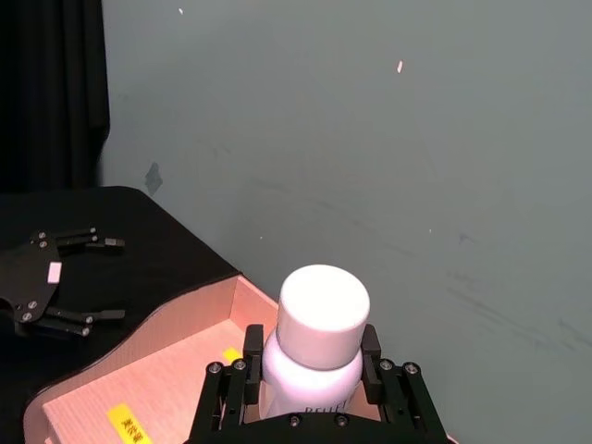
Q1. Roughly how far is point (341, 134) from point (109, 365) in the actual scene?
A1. approximately 342 mm

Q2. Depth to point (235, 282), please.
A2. approximately 361 mm

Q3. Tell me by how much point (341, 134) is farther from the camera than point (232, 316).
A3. approximately 71 mm

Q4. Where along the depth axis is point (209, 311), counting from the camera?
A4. approximately 352 mm

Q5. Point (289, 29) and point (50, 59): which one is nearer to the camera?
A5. point (289, 29)

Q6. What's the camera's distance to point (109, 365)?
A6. approximately 288 mm

